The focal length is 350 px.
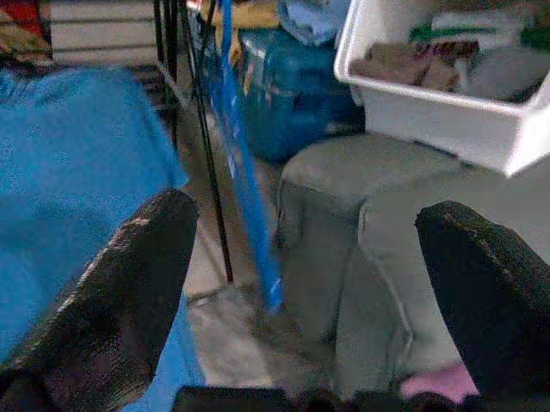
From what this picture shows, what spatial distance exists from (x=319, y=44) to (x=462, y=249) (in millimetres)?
741

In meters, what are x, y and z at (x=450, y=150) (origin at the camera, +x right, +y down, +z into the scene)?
(0.327, -0.102, 0.643)

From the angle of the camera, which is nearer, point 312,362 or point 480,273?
point 480,273

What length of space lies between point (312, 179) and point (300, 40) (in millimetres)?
326

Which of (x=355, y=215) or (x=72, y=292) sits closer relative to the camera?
(x=72, y=292)

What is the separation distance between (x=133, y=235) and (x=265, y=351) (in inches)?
38.33

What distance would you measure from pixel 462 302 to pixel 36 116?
362 millimetres

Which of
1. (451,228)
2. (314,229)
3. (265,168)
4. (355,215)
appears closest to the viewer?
(451,228)

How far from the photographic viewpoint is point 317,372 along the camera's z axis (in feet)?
3.022

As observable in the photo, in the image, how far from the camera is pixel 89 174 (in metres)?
0.363

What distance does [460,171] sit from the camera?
601 millimetres

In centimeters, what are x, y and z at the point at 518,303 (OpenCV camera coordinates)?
(4.4, 1.8, 6.3)

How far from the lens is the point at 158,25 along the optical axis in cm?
107.0

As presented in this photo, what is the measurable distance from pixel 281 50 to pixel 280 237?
418 mm

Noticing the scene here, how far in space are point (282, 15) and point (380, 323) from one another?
2.262ft

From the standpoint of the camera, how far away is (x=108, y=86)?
1.246ft

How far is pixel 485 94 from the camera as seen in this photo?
576 mm

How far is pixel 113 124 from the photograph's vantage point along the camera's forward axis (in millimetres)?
387

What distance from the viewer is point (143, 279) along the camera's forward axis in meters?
0.068

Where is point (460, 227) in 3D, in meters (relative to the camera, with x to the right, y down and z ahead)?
(0.044, 0.005, 0.082)

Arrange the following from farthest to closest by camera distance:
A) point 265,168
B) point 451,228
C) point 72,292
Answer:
point 265,168 > point 451,228 > point 72,292

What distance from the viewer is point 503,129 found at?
0.540 metres

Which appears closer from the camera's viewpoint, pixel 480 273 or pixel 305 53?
pixel 480 273
